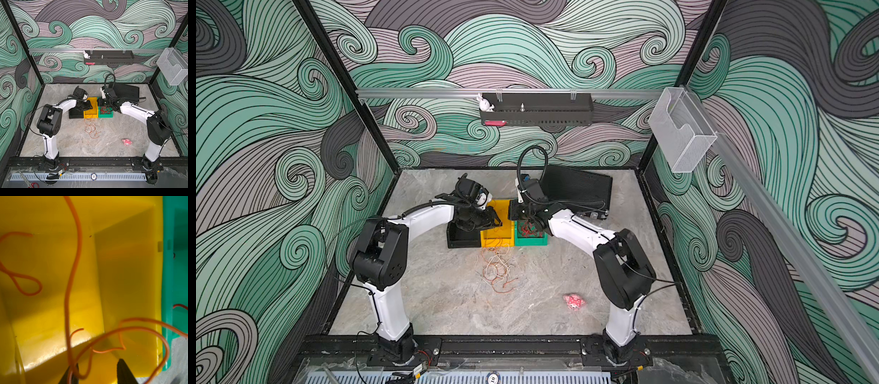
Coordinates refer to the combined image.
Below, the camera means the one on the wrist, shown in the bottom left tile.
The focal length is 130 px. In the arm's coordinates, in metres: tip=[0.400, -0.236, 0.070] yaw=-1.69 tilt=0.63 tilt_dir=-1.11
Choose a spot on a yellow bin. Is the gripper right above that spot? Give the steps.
Yellow bin: pixel (41, 207)
Going straight down, the gripper lands at: (69, 334)
Offset right in the image ≈ -0.033 m
Offset up in the image ≈ 0.097 m
Image right, in the arm's axes = (cos(yaw), sin(yaw)) = (cos(-1.69), sin(-1.69)) = (-0.119, -0.993)
Image up, in the arm's axes = (-sin(yaw), cos(yaw)) = (0.993, -0.119)
Move = offset right × image right + offset up × image up = -0.033 × (-0.119, -0.993) + 0.097 × (0.993, -0.119) = (0.100, 0.021) m
Goal = tip + move = (0.400, -0.236) + (0.100, 0.021) = (0.500, -0.215) m
Length of the move = √(0.100² + 0.021²) = 0.102 m
Lined up (within 0.02 m)? 0.102 ≥ 0.02, so no
